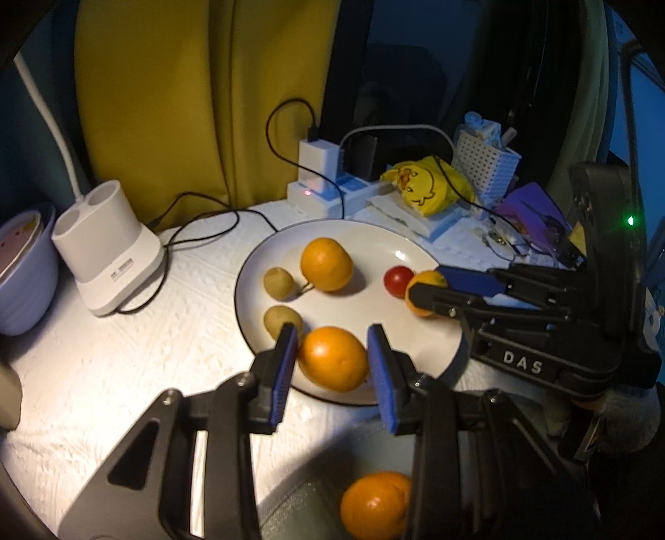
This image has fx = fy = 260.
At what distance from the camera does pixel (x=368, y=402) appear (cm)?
Roughly 12.7 cm
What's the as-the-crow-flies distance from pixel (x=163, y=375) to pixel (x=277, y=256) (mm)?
Roughly 135 mm
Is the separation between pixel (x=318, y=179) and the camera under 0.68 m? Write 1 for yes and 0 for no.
1
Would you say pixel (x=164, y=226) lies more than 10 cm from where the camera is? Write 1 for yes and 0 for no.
1
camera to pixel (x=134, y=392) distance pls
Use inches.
Roughly 4.9 in
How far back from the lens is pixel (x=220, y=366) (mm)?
Roughly 157 mm
